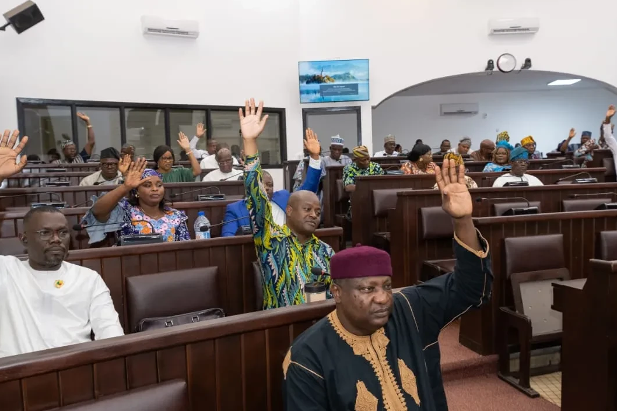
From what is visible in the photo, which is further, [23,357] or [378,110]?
[378,110]

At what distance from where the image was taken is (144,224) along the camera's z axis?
310 centimetres

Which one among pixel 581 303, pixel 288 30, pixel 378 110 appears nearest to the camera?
pixel 581 303

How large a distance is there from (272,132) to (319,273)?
8006 mm

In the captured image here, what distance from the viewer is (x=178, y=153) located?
30.7 feet

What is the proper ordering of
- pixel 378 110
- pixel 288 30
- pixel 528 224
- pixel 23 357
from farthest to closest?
pixel 378 110
pixel 288 30
pixel 528 224
pixel 23 357

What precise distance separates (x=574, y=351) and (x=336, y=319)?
4.79ft

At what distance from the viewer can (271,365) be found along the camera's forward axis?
5.61 ft

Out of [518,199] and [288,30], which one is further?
[288,30]

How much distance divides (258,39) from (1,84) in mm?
4262

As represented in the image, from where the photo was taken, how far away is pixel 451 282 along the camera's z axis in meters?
1.66

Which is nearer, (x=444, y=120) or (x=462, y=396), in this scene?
(x=462, y=396)

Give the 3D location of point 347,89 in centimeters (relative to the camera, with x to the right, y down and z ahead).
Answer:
(75, -223, 979)

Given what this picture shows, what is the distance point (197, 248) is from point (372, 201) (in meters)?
2.46

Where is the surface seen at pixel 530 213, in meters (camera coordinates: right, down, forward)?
(1.57, 0.05, 3.57)

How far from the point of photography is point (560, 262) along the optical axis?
315cm

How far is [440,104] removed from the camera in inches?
552

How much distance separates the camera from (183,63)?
8.90 m

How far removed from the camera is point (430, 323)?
64.6 inches

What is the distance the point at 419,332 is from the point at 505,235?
1.92m

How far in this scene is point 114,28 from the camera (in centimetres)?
830

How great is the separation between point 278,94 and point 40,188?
5.70 meters

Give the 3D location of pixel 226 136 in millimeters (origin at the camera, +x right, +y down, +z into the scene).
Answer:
(-1522, -1280, 9502)
